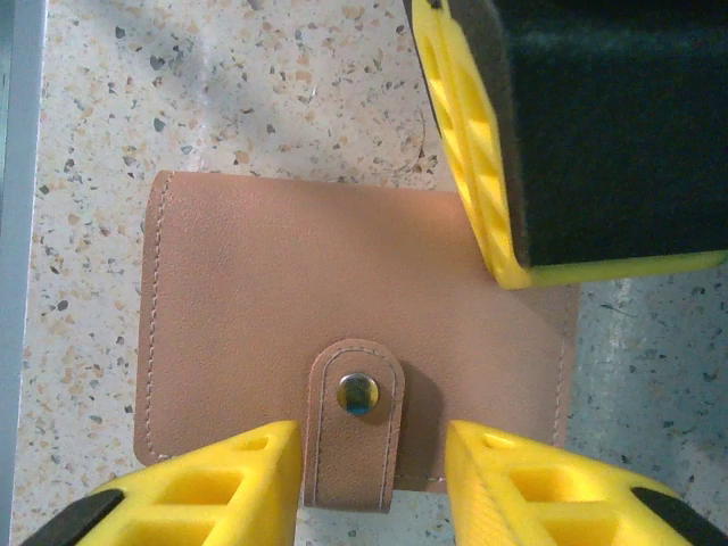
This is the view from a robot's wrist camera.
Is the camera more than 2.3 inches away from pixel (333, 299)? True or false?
True
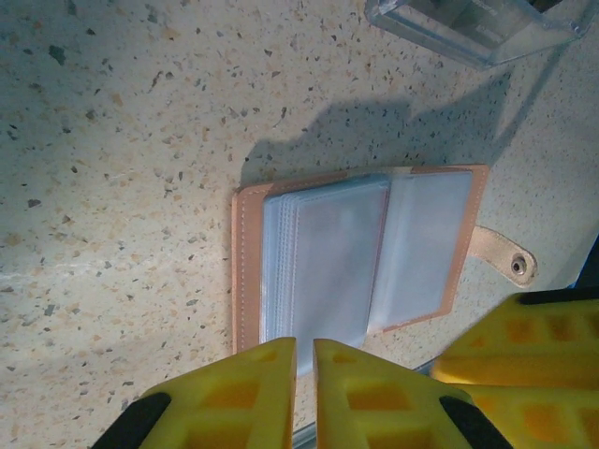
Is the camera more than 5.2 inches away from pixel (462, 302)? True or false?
True
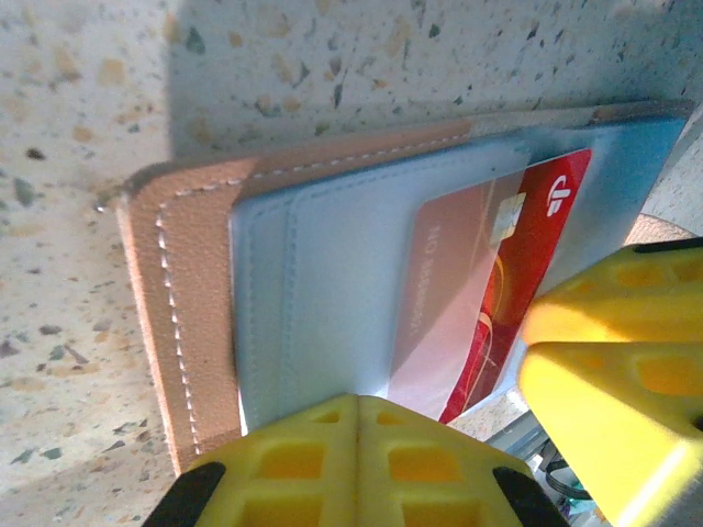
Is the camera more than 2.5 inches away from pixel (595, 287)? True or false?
True
